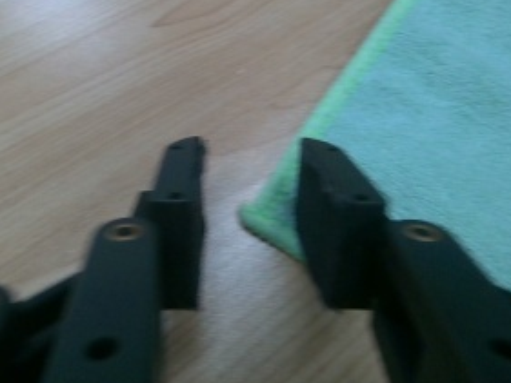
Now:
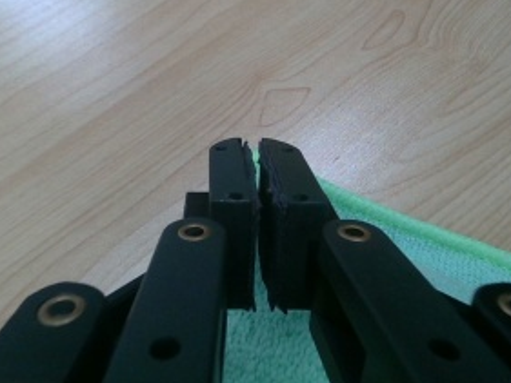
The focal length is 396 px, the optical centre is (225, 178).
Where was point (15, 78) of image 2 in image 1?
out of view
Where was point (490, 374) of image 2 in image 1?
on the gripper
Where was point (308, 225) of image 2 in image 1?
on the gripper
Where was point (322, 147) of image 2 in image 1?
out of view
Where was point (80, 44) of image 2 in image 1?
out of view
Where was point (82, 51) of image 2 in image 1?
out of view
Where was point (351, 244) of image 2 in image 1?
on the gripper
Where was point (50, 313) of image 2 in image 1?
on the gripper
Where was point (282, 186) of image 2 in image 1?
on the gripper
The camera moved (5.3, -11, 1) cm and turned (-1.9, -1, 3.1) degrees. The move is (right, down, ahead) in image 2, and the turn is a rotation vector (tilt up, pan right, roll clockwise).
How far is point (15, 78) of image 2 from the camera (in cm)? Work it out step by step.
Match in image 1: out of view, so can't triangulate
Depth ≈ 18.2 cm
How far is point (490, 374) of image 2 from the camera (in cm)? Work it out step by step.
Match in image 1: it moves with the camera, so can't triangulate
Depth ≈ 4.8 cm
